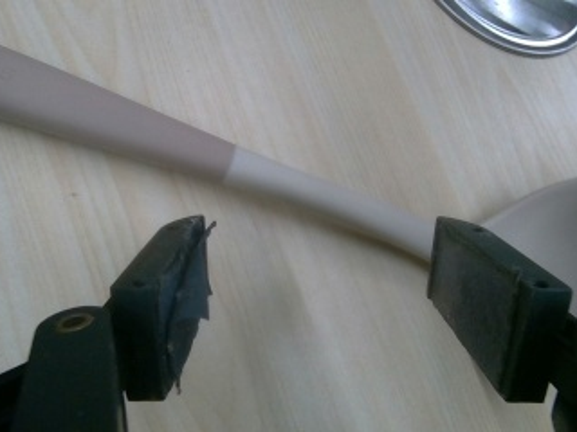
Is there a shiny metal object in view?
Yes, at the top right.
Give me the range from the camera to the handle near x=125, y=126. Round it.
The distance between the lens and the handle near x=125, y=126 is 5 in.
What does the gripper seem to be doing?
Reaching for a long-handled utensil
Tell me if pixel x=402, y=83 is nearer to the camera than 20 in. Reply YES or NO.
YES
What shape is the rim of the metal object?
Round
